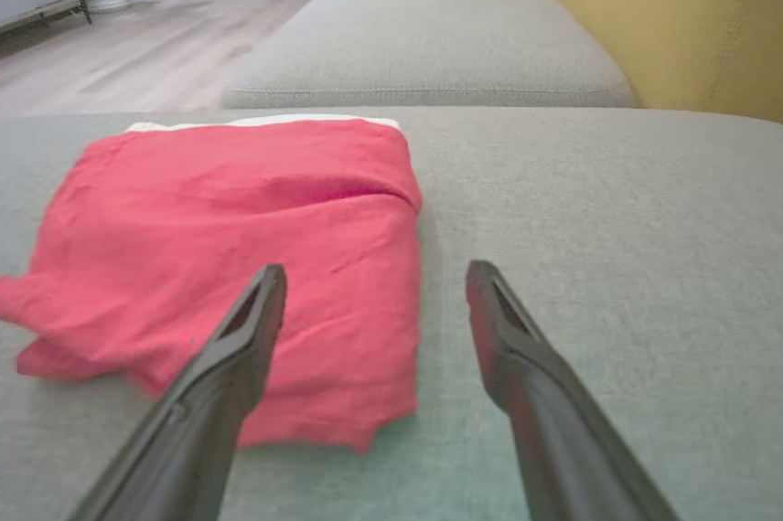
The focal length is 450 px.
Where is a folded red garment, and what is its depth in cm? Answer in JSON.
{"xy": [241, 242], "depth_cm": 17.6}
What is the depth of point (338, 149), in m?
0.22
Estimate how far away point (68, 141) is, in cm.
37.0
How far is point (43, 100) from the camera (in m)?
1.64
